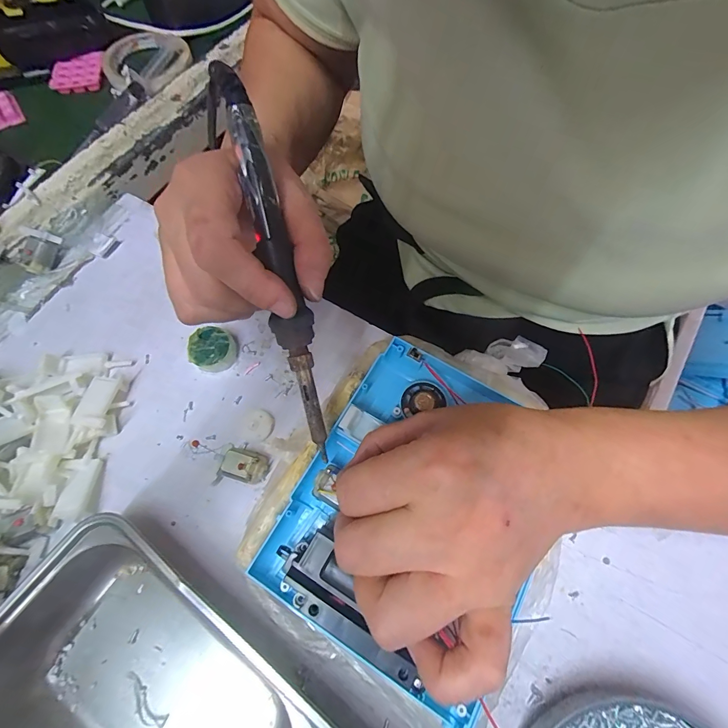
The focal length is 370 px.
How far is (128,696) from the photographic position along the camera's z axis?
206 mm

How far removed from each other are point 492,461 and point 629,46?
0.547ft

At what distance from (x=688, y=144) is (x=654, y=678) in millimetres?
279

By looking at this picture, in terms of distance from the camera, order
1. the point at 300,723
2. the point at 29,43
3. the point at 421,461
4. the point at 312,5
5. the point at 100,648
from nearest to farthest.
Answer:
the point at 421,461, the point at 300,723, the point at 100,648, the point at 312,5, the point at 29,43

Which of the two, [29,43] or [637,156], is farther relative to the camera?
[29,43]

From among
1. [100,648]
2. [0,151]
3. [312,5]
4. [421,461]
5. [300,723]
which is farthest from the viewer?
[0,151]

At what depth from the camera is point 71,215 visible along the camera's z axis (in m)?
0.32

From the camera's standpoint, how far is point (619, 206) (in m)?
0.17

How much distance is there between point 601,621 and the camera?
22.2 centimetres

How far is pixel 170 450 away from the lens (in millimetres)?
259

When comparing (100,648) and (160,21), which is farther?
(160,21)

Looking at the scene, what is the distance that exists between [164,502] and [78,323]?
166 mm

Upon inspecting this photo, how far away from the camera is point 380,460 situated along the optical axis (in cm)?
15.6

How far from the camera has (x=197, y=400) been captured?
0.27 meters

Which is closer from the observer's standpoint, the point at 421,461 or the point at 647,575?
the point at 421,461

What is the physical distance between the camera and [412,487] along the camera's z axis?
143mm

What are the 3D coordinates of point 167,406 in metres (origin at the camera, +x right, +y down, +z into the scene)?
(-0.145, 0.031, 0.270)

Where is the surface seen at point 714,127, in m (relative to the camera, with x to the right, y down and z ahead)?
(0.134, -0.090, 0.140)

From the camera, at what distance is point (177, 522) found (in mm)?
242

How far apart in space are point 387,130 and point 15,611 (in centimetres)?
33.5

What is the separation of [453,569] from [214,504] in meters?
0.17

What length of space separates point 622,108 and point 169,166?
1.314ft

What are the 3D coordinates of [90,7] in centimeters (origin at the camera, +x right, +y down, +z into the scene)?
(-31.2, -40.7, 41.8)
